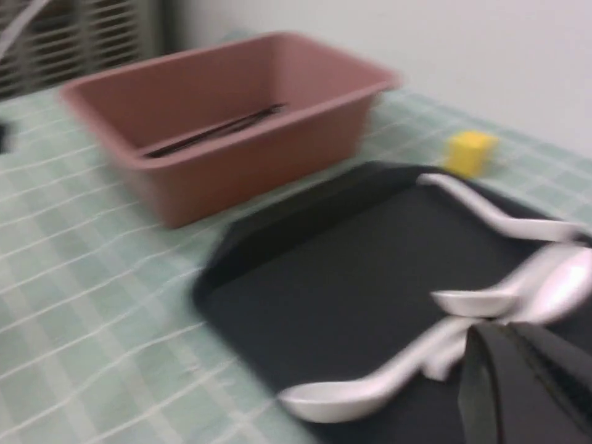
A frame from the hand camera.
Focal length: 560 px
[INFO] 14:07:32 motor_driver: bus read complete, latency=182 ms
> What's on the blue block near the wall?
Yellow
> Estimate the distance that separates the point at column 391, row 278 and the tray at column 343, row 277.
3.7 cm
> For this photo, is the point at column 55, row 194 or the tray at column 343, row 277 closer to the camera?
the tray at column 343, row 277
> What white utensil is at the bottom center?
Spoon
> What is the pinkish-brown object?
It is an open rectangular bin with a dark item inside.
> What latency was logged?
182 ms
